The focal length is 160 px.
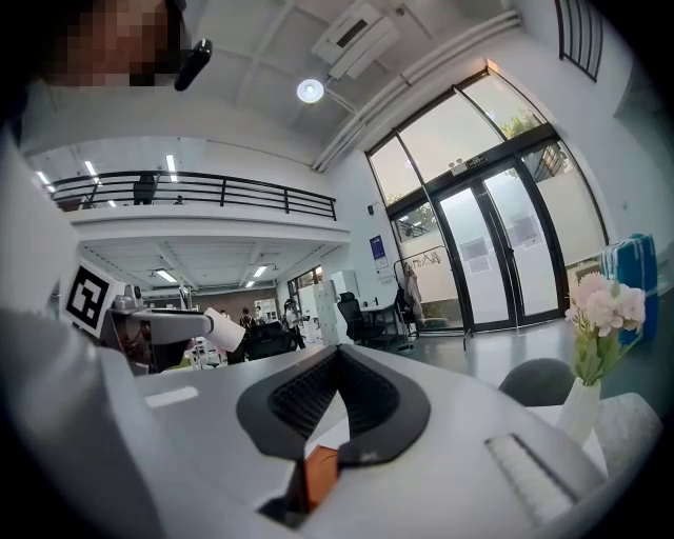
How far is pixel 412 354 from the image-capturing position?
200.9cm

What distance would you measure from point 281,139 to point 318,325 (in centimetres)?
517.5

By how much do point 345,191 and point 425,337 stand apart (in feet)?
11.613

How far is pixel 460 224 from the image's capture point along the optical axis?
2074mm

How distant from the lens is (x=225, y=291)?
475.5cm

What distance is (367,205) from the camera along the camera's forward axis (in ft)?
10.303

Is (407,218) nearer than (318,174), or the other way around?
(407,218)

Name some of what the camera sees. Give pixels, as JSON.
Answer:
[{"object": "flowers", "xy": [602, 315]}]

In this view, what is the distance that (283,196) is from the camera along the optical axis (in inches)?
118.24

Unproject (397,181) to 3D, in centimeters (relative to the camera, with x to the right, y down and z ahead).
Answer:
(114.9, -170.2, 282.8)

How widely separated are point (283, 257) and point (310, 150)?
3.093 meters

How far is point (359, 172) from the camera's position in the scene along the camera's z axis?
3217mm

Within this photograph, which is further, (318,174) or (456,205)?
(318,174)

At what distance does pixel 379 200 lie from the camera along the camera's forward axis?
118.94 inches

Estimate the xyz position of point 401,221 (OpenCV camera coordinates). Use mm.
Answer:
(1193, -876, 2874)

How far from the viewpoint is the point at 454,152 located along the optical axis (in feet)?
6.332

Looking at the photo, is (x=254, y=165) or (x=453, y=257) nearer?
(x=453, y=257)

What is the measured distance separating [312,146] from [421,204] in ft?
11.049
